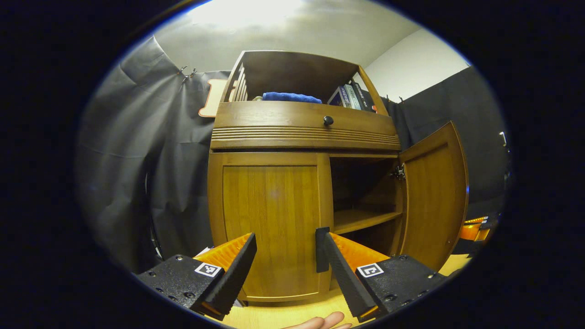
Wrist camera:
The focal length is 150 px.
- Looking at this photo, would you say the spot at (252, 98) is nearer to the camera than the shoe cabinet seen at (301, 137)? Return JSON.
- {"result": false}
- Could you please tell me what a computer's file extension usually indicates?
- It usually indicates the type or format of the file.
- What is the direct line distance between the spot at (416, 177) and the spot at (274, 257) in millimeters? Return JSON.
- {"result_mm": 437}
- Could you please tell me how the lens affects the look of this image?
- The wide fisheye lens bends straight lines and leaves a dark border around the view.
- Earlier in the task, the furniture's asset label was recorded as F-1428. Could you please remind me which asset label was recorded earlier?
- The recorded asset label was F-1428.
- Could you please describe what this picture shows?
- A fisheye view shows a wooden cabinet in front of dark curtains, with black and orange gripper jaws and part of a hand in the foreground.
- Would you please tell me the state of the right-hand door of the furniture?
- The right-hand door is open.
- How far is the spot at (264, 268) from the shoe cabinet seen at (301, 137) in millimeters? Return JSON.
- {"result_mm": 350}
